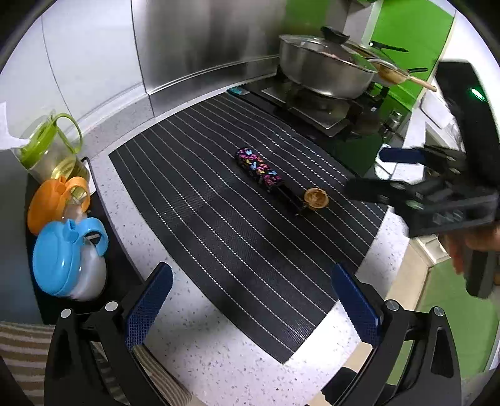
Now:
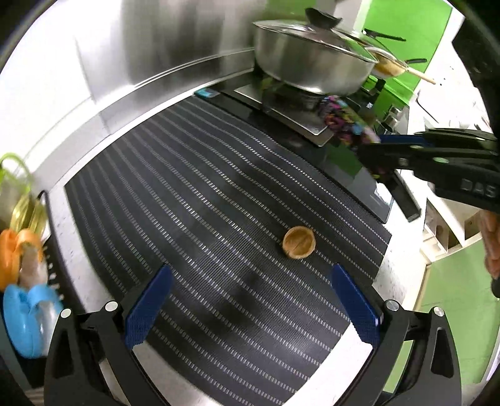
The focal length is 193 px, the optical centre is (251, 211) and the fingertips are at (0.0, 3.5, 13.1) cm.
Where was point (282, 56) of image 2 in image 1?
[301, 65]
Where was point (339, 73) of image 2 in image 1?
[346, 80]
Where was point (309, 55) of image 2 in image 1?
[322, 66]
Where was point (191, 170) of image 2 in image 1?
[218, 155]
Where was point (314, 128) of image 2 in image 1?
[326, 123]
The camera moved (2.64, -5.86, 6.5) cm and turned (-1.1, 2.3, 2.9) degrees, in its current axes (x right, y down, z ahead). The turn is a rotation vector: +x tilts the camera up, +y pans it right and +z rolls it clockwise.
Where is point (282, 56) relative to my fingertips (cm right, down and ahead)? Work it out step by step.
In image 1: (301, 65)
Lens distortion: too large to triangulate
Estimated depth ≈ 20.5 cm
Right of the camera ≈ 4.3 cm
Down from the camera ≈ -22.0 cm
Offset = (right, down, depth) - fingertips = (4.3, -22.0, 20.5) - (0.0, 3.5, 13.1) = (4.3, -25.5, 7.4) cm
Between the fingers? no
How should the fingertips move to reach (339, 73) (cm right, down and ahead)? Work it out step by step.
In image 1: (346, 80)
Lens distortion: too large to triangulate
Estimated depth ≈ 19.8 cm
Right of the camera ≈ 12.3 cm
Down from the camera ≈ -19.5 cm
Offset = (right, down, depth) - fingertips = (12.3, -19.5, 19.8) - (0.0, 3.5, 13.1) = (12.3, -23.0, 6.7) cm
Between the fingers? no
